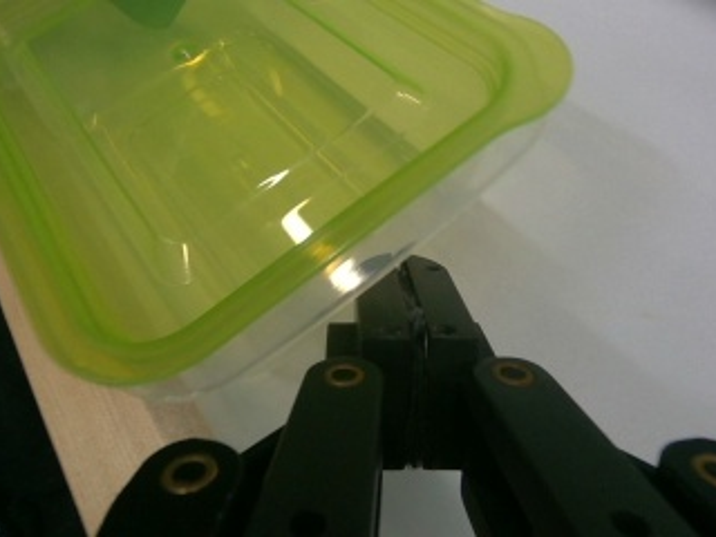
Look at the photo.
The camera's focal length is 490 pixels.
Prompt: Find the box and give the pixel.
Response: (218, 168)

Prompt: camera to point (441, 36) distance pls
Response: 0.175 m.

